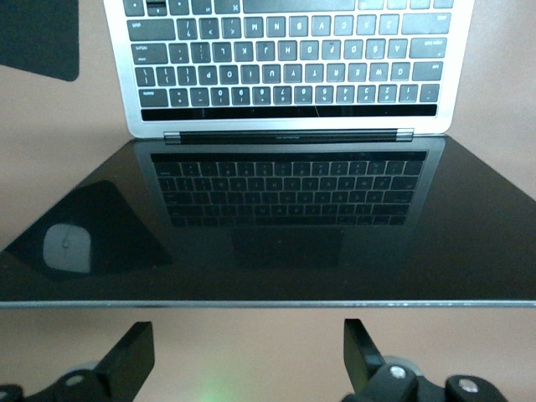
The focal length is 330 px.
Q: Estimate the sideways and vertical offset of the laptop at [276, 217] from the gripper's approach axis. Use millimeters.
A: The gripper should go 14 mm to the right and 52 mm up.
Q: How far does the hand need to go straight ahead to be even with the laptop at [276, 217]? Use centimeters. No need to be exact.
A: Still 4 cm.
